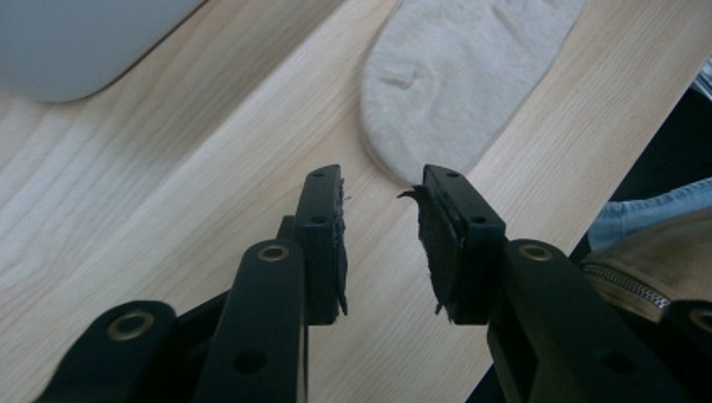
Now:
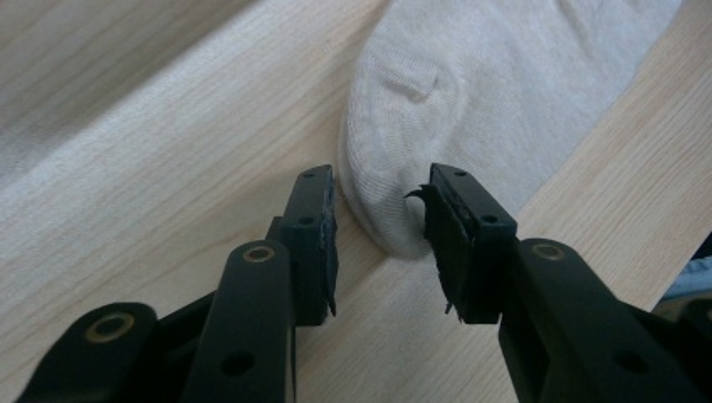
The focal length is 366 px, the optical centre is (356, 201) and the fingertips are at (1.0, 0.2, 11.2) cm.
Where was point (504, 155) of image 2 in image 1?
[467, 115]
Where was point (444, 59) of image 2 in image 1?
[420, 60]
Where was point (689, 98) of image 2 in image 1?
[609, 61]
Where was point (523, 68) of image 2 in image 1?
[474, 57]
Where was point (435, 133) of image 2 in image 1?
[420, 106]
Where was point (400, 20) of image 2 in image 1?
[389, 41]
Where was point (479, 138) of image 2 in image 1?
[449, 104]
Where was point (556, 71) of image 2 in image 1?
[499, 56]
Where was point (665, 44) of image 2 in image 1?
[584, 25]
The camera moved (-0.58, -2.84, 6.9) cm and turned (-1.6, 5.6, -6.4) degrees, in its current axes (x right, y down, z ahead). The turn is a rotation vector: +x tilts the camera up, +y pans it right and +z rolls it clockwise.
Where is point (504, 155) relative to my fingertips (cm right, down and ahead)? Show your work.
Match in image 1: (467, 115)
Lens distortion: small
Without the rotation = (467, 115) rotated by (1.6, -5.6, 6.4) degrees = (439, 117)
Shift in x = 439 - 504 = -65 px
Pixels from centre = 439 - 356 = 83 px
Depth = (focal length * move right - pixels from centre * move ahead) / shift = (366 * (-0.58) - 83 * 6.9) / (-65) = (-212.28 - 572.7) / (-65) = -784.98 / (-65) = 12.1 cm
Right of the camera = (x - centre x) * depth / focal length = (504 - 356) * 12.1 / 366 = 4.9 cm
Down from the camera = (y - centre y) * depth / focal length = (155 - 201) * 12.1 / 366 = -1.5 cm
From the fingertips = (right, down, depth) - fingertips = (4.9, -1.5, 12.1) - (1.0, 0.2, 11.2) = (3.9, -1.7, 0.9) cm
Between the fingers? maybe
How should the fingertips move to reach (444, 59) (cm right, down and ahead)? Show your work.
Match in image 1: (420, 60)
Lens distortion: small
Without the rotation = (420, 60) rotated by (1.6, -5.6, 6.4) degrees = (400, 56)
Shift in x = 400 - 444 = -44 px
Pixels from centre = 400 - 356 = 44 px
Depth = (focal length * move right - pixels from centre * move ahead) / shift = (366 * (-0.58) - 44 * 6.9) / (-44) = (-212.28 - 303.6) / (-44) = -515.88 / (-44) = 11.7 cm
Right of the camera = (x - centre x) * depth / focal length = (444 - 356) * 11.7 / 366 = 2.8 cm
Down from the camera = (y - centre y) * depth / focal length = (59 - 201) * 11.7 / 366 = -4.5 cm
From the fingertips = (right, down, depth) - fingertips = (2.8, -4.5, 11.7) - (1.0, 0.2, 11.2) = (1.8, -4.7, 0.5) cm
Between the fingers? no
